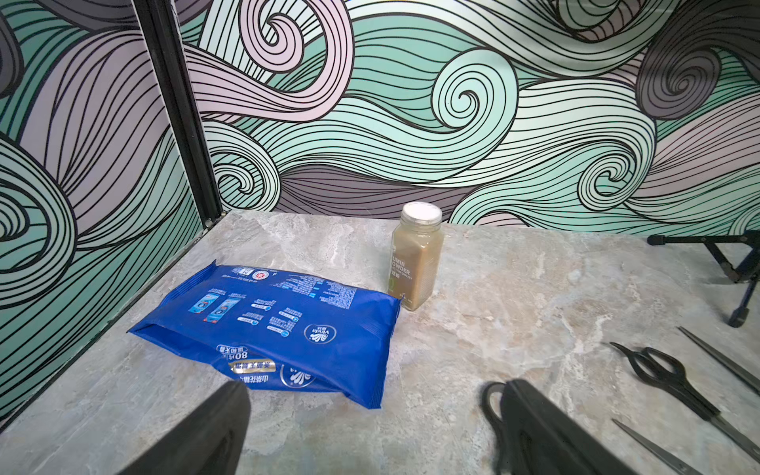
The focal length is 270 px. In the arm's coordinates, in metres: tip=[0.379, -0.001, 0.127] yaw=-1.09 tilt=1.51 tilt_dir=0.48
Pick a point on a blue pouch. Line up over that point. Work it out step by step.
Blue pouch: at (289, 330)
Going straight down, the gripper lands: below the image
Error right in the image ≈ -0.071 m
Error up in the image ≈ 0.107 m
Image right, in the arm's axes = (cos(yaw), sin(yaw)) = (cos(-1.09), sin(-1.09)) = (0.462, -0.887)
Image up, in the arm's axes = (-sin(yaw), cos(yaw)) = (0.887, 0.462)
Move = error right × image right + error up × image up = -0.071 × (0.462, -0.887) + 0.107 × (0.887, 0.462) = (0.062, 0.112) m
New position = tip + move = (0.379, -0.001) + (0.062, 0.112) = (0.441, 0.111) m
Length of the move = √(0.062² + 0.112²) = 0.128 m
Lined up to begin with (within 0.02 m)? 0.128 ≥ 0.02, so no
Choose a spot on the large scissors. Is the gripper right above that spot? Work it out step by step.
Large scissors: at (669, 380)
Going straight down, the gripper lands: below the image
Error right in the image ≈ 0.274 m
Error up in the image ≈ 0.094 m
Image right, in the arm's axes = (cos(yaw), sin(yaw)) = (cos(-1.09), sin(-1.09)) = (0.462, -0.887)
Image up, in the arm's axes = (-sin(yaw), cos(yaw)) = (0.887, 0.462)
Move = error right × image right + error up × image up = 0.274 × (0.462, -0.887) + 0.094 × (0.887, 0.462) = (0.210, -0.200) m
New position = tip + move = (0.379, -0.001) + (0.210, -0.200) = (0.589, -0.201) m
Length of the move = √(0.210² + (-0.200)²) = 0.290 m
Lined up (within 0.02 m)? 0.290 ≥ 0.02, so no
